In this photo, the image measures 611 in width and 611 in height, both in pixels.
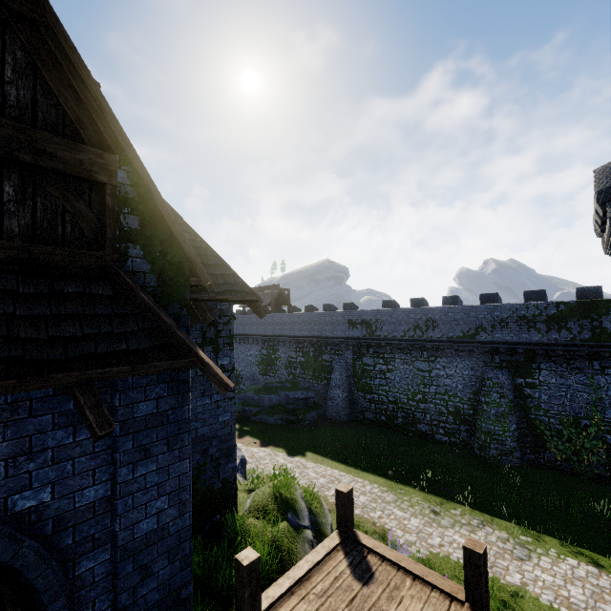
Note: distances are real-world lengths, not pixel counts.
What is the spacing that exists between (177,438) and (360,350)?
25.7 m

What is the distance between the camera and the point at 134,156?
4004mm

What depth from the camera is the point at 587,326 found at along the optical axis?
698 inches

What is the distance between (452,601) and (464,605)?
210mm

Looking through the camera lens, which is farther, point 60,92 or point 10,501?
point 60,92

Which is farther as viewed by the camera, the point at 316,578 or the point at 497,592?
the point at 497,592

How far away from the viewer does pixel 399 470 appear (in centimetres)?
1884

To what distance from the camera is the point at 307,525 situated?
8430 mm

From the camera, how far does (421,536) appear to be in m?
13.0

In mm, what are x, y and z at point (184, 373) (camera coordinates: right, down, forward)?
(-1726, 976, 4367)

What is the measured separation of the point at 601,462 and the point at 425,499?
11.1m

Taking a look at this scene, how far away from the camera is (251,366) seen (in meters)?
40.3

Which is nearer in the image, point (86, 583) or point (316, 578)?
point (86, 583)

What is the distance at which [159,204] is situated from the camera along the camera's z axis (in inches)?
166

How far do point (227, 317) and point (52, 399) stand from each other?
5177mm

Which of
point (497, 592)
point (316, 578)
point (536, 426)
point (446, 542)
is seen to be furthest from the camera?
point (536, 426)

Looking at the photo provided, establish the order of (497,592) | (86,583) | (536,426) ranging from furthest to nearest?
1. (536,426)
2. (497,592)
3. (86,583)

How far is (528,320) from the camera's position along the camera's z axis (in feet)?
64.4

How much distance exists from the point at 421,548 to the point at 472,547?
8647mm

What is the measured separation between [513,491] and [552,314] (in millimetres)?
10529

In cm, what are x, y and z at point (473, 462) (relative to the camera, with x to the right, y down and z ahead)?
(1077, 1010, 1964)

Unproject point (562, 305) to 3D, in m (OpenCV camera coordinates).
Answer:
(15.57, 0.03, 18.48)

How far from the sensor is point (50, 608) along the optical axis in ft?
10.00
